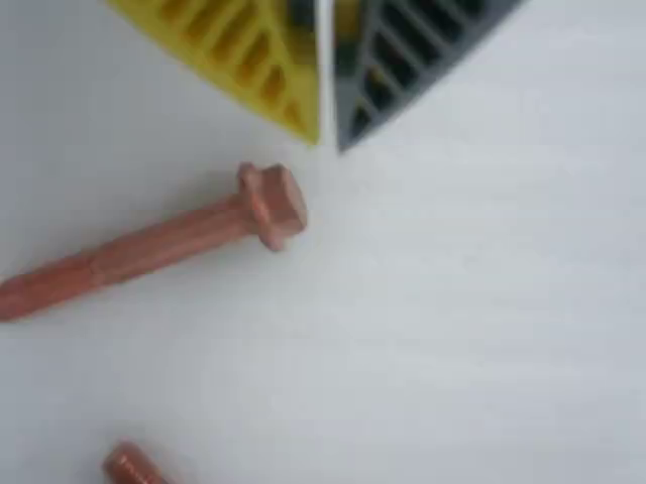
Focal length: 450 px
**Question:** Is it more than 10 centimetres from the camera to the point at [117, 299]? Yes or no?
**Answer:** yes

**Question:** Is it more than 40 centimetres from the camera to the point at [64, 365]? Yes or no?
**Answer:** no

**Question:** Is it more than 30 centimetres from the camera to the point at [0, 331]? Yes or no?
**Answer:** no

**Question:** Is it more than 8.4 centimetres from the camera to the point at [29, 244]? Yes or no?
**Answer:** yes

**Question:** Is it more than 8.7 centimetres from the camera to the point at [65, 375]? Yes or no?
**Answer:** yes

